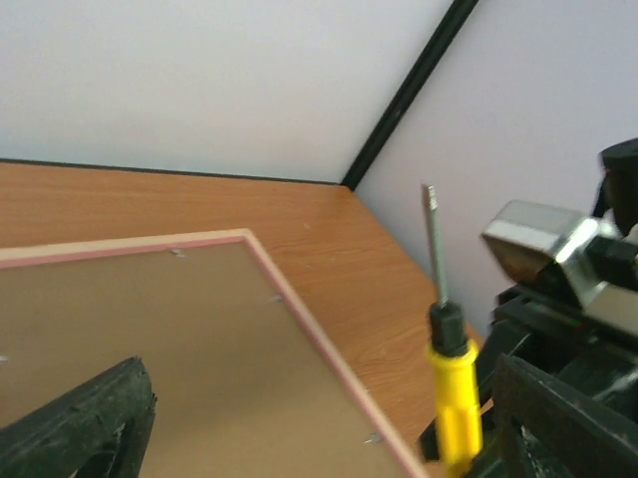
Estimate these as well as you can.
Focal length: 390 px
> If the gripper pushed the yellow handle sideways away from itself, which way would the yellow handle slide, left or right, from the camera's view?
right
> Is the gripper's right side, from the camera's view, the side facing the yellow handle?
yes
